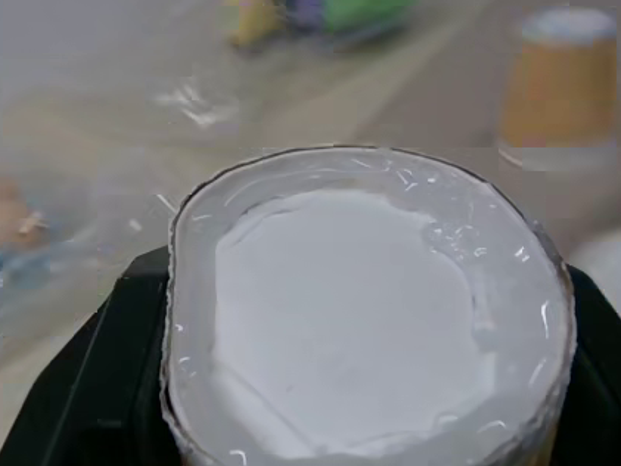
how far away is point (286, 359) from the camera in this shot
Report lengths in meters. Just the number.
0.064
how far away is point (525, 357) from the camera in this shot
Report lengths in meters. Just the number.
0.063
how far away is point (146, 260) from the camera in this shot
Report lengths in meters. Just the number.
0.080
